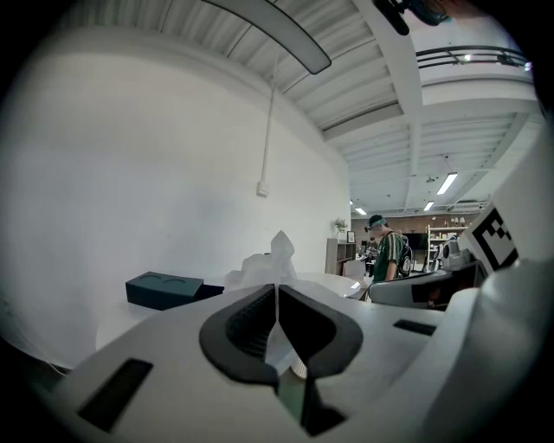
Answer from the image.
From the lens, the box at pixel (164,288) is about 0.31 m away.
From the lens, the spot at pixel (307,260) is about 1.26 m away.
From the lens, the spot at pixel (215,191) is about 0.68 m away.
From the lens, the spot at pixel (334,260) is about 1.45 m away.
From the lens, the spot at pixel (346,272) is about 1.82 m away.
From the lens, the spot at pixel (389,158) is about 2.10 m away.
